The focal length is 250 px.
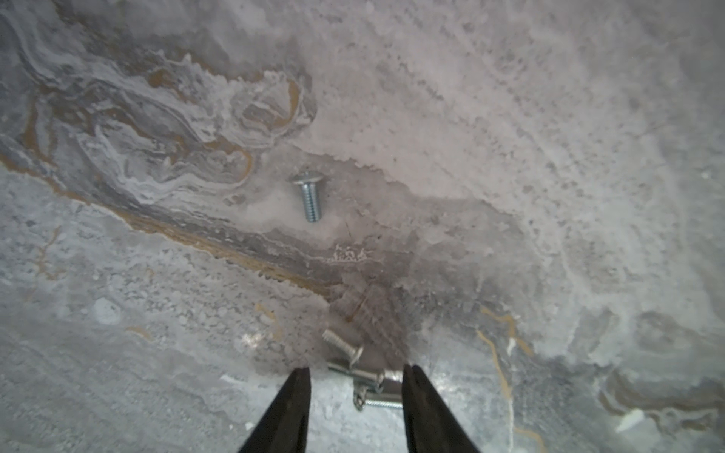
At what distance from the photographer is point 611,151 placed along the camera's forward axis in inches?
3.46

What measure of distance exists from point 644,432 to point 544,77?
5.54 inches

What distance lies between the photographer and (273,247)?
0.093 metres

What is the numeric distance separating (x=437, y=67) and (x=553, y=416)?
135 mm

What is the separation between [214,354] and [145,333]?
27 mm

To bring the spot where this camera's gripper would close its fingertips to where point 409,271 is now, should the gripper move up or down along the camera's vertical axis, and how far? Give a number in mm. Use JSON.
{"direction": "up", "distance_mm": 36}

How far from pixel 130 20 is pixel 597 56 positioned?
0.497ft

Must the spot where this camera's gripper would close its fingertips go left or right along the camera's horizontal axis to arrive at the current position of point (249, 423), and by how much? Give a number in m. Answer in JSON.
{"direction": "left", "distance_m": 0.045}

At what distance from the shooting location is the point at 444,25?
0.268 feet

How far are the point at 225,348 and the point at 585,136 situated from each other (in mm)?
150

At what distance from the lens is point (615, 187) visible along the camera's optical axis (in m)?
0.090

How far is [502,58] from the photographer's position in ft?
0.273

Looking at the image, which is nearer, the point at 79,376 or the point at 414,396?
the point at 414,396

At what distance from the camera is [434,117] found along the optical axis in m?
0.086

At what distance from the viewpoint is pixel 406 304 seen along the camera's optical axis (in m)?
0.097

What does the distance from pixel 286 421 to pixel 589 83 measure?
13.5cm

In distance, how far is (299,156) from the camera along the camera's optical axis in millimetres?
88

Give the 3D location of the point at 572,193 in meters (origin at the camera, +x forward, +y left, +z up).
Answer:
(0.090, -0.077, 0.013)

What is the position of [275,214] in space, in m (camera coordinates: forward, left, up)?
(0.091, 0.029, 0.006)

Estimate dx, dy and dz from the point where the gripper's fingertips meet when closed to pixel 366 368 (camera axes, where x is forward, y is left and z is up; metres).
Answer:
(0.006, -0.004, 0.000)

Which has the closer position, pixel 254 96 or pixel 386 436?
pixel 254 96

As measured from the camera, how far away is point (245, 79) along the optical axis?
0.276 feet

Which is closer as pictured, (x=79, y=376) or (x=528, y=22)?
(x=528, y=22)

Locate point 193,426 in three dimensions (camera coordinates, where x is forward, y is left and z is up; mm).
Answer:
(105, 68, -76)

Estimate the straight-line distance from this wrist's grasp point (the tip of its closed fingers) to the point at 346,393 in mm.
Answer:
14
